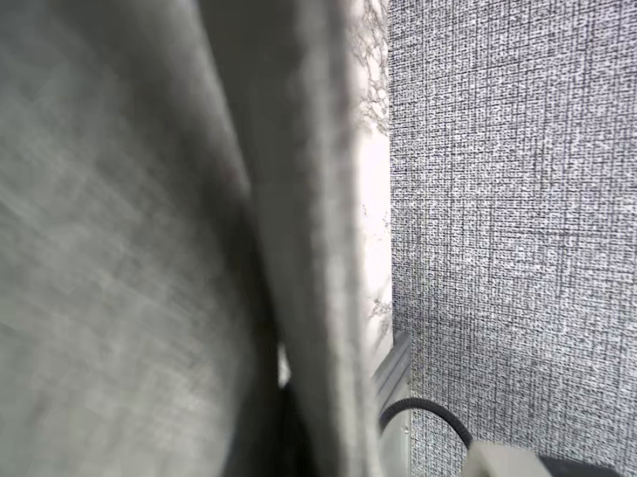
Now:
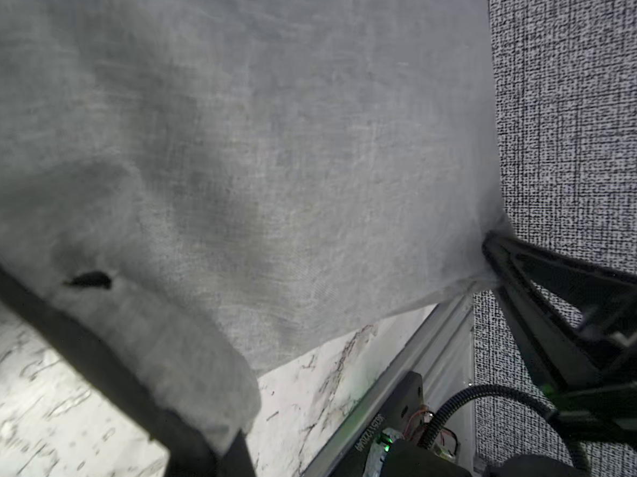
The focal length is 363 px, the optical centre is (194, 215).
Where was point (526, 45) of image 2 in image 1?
[454, 149]
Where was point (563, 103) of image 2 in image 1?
[481, 200]
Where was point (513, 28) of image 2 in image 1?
[444, 133]
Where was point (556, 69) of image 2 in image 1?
[476, 172]
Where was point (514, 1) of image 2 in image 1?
[445, 112]
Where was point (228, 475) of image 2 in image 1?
on the gripper
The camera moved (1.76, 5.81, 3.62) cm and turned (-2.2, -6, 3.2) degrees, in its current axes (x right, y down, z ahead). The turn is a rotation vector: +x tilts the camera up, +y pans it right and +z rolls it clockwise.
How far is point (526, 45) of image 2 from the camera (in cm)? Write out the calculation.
Match in image 1: (454, 149)
Lens distortion: small, but non-square pixels can throw off triangulation
Depth ~ 41.0 cm
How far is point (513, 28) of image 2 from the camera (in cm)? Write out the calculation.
Match in image 1: (444, 133)
Lens distortion: small, but non-square pixels can throw off triangulation
Depth ~ 41.4 cm
